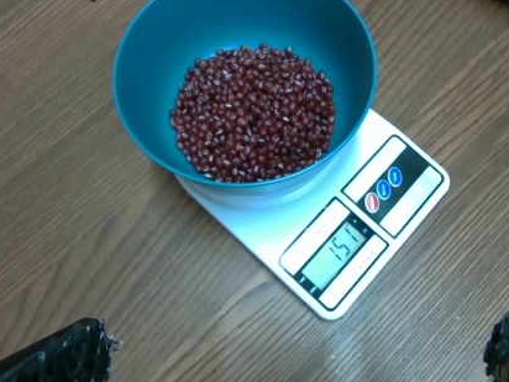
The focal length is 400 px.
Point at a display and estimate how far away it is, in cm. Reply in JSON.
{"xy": [340, 249], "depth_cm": 30.0}
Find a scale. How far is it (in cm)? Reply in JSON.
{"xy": [325, 229], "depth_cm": 30.3}
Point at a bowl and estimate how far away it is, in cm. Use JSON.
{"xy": [216, 12], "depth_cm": 29.9}
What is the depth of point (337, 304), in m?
0.29
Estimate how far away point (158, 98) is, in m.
0.29
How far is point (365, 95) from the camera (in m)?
0.26
